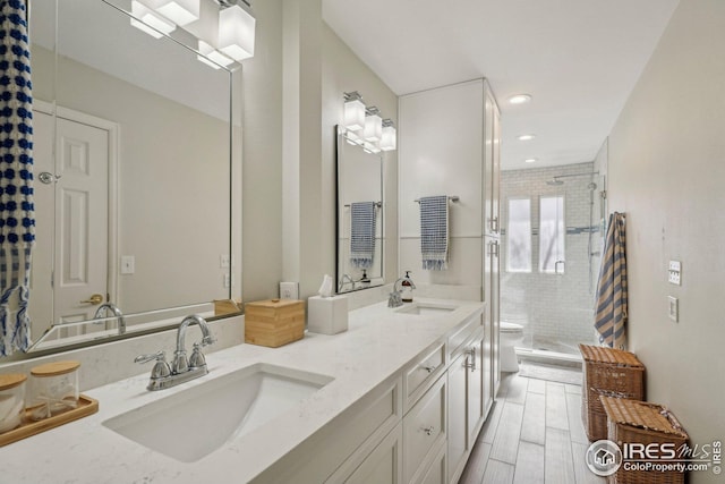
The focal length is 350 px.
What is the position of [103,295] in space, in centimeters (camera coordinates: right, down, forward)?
(-75, 15, 101)

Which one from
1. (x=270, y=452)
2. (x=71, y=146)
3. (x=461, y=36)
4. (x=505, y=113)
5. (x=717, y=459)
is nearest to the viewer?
(x=270, y=452)

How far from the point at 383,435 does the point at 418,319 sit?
886mm

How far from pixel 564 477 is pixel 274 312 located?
2.10 meters

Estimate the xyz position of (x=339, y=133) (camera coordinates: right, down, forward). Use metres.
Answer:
(-0.14, -0.65, 2.11)

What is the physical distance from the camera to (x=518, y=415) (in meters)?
2.90

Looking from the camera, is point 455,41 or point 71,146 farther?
point 455,41

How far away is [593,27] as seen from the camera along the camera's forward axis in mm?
2010

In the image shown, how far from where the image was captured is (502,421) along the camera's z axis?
280 centimetres

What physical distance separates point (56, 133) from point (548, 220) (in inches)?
219

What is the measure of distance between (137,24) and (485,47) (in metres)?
1.93

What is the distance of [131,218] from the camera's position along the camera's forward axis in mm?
1065

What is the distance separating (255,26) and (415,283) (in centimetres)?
207

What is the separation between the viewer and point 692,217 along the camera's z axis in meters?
1.57

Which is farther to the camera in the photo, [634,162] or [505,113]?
[505,113]

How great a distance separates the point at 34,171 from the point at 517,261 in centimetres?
550

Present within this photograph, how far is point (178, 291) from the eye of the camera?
1.21 meters

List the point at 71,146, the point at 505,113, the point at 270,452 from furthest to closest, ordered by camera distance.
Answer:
1. the point at 505,113
2. the point at 71,146
3. the point at 270,452

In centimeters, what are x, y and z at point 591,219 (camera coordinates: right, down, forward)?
(316, -31, 485)

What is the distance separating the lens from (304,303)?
1.58 metres

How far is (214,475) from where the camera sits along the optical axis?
0.61 metres

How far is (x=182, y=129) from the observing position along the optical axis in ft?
4.02

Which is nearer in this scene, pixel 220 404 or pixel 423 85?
pixel 220 404
